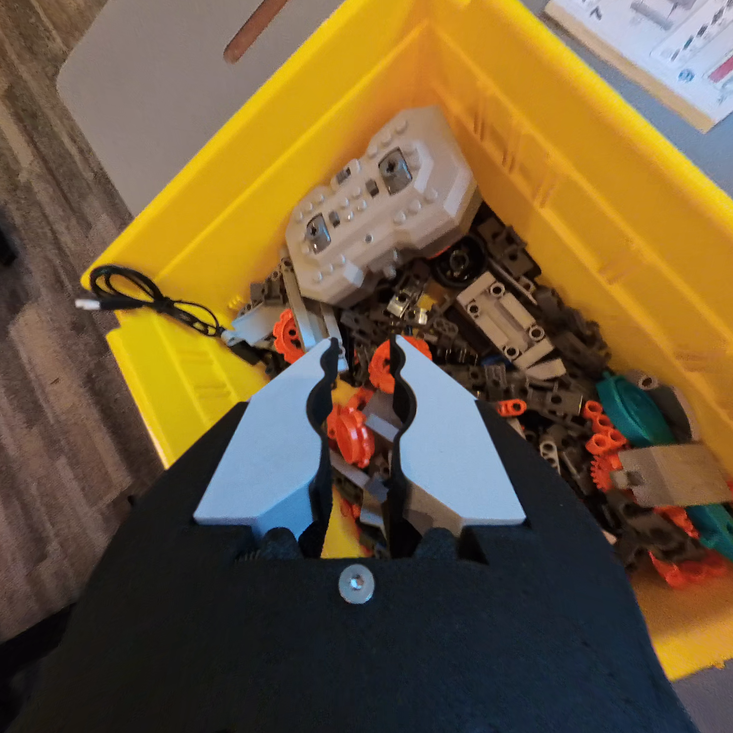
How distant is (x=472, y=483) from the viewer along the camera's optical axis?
70mm

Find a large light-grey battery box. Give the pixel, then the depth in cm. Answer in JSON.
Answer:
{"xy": [380, 213], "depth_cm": 14.7}

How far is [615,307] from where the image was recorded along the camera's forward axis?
0.467 feet

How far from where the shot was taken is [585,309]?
0.528ft

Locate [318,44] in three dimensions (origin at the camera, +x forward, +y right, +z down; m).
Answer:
(0.128, -0.020, -0.131)

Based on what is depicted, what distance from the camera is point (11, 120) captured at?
4.977 feet

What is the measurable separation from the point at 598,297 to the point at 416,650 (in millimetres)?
164

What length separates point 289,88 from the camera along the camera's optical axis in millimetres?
135

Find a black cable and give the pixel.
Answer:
(156, 302)

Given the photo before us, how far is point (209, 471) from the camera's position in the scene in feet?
0.240

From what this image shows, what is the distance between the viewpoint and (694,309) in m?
0.110

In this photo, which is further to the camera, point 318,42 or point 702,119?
point 702,119

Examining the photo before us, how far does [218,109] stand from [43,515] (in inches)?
72.81

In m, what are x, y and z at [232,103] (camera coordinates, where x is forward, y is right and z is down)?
(0.265, -0.113, -0.222)

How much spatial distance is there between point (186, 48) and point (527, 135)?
1.095 feet

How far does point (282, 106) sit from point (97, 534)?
1695 millimetres

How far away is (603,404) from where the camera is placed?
15.2cm

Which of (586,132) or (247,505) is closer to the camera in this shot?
(247,505)

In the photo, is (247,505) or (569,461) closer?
(247,505)

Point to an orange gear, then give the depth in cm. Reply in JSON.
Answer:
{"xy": [350, 434], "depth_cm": 18.5}
